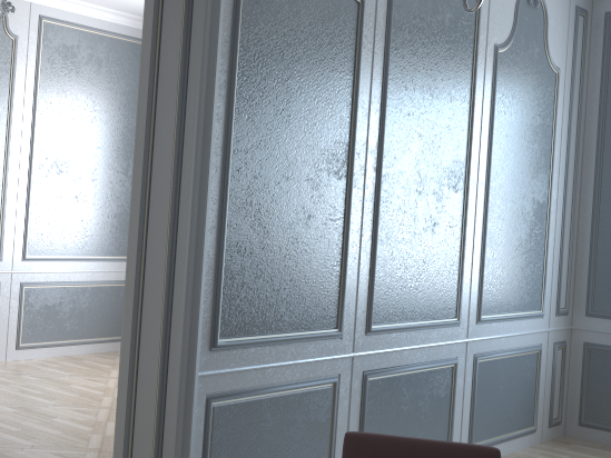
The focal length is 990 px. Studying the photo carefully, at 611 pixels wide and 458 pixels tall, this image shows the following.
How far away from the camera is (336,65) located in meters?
4.02

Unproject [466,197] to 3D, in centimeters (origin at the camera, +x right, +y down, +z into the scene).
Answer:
(80, -16, 496)

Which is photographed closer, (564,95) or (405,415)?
(405,415)

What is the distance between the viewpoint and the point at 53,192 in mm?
7423

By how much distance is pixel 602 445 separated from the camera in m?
5.98

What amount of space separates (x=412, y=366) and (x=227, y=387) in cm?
130

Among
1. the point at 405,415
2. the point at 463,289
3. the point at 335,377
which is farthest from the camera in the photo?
the point at 463,289

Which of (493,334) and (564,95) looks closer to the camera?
(493,334)

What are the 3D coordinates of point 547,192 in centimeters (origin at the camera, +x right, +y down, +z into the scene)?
(138, -21, 574)

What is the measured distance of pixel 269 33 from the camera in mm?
3666

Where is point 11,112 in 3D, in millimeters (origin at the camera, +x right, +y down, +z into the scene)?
(-2138, -846, 7044)

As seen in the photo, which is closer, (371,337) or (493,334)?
(371,337)

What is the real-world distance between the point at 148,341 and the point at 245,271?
1.43 feet

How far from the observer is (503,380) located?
17.9 feet

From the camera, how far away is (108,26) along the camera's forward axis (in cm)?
774

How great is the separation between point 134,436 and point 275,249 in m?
0.87

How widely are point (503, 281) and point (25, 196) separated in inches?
145

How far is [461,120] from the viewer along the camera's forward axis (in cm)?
489

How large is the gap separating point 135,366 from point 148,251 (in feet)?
1.37

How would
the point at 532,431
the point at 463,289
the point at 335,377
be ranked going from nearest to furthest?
1. the point at 335,377
2. the point at 463,289
3. the point at 532,431

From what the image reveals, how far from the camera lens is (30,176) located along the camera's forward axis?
7222mm

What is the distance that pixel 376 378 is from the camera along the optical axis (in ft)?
14.5

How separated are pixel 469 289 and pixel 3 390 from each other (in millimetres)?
3009
